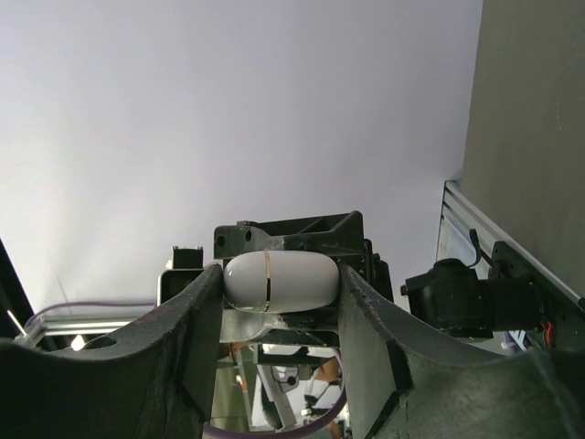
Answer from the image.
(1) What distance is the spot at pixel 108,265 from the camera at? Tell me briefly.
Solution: Looks like 775mm.
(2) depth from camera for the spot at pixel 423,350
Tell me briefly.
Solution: Roughly 66mm from the viewpoint.
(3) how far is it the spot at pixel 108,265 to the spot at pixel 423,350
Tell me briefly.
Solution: The distance is about 829mm.
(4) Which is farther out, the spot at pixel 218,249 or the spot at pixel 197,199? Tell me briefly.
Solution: Looks like the spot at pixel 197,199.
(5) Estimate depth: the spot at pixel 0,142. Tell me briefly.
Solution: The camera is 654mm from the spot at pixel 0,142.
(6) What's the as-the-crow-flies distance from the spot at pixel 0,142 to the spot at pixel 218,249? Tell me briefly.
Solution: roughly 665mm
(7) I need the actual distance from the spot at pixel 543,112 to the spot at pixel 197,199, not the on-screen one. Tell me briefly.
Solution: About 565mm.
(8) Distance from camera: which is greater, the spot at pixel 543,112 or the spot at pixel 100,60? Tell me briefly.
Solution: the spot at pixel 100,60
